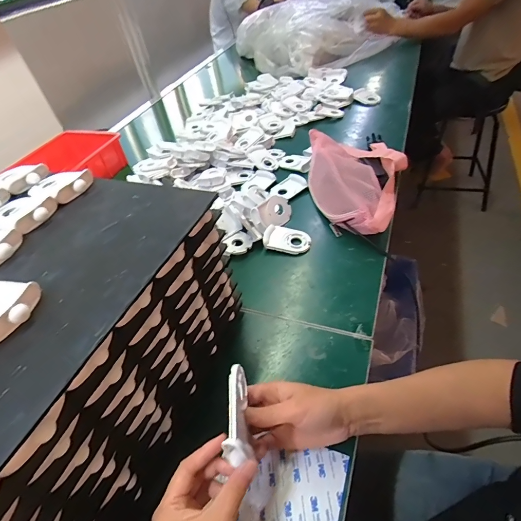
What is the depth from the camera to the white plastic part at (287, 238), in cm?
62.7
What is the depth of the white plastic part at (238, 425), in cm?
33.0
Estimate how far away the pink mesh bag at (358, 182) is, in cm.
68.2
